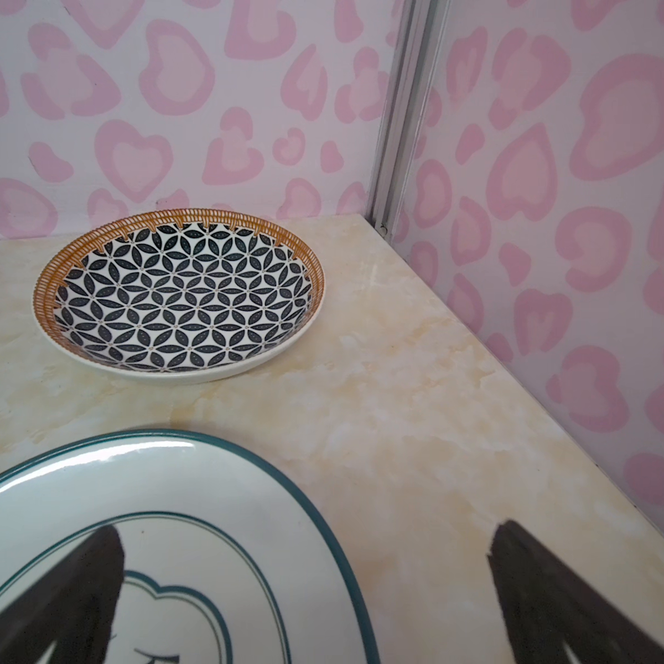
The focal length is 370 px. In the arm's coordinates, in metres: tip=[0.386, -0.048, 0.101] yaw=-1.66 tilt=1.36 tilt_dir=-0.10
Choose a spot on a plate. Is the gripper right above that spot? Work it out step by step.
Plate: at (176, 296)
Spot straight below the gripper: (292, 642)
Gap right in the picture ≈ -0.102 m
Gap up in the picture ≈ 0.211 m
Picture right, in the arm's axes = (cos(yaw), sin(yaw)) = (cos(-1.66), sin(-1.66)) = (-0.089, -0.996)
Picture up, in the arm's axes = (-sin(yaw), cos(yaw)) = (0.996, -0.089)
Move = gap right × picture right + gap up × picture up = -0.102 × (-0.089, -0.996) + 0.211 × (0.996, -0.089) = (0.219, 0.083) m
Goal = tip + move = (0.386, -0.048) + (0.219, 0.083) = (0.605, 0.035) m
Distance to move = √(0.219² + 0.083²) = 0.234 m
Lined up (within 0.02 m)? 0.234 ≥ 0.02, so no
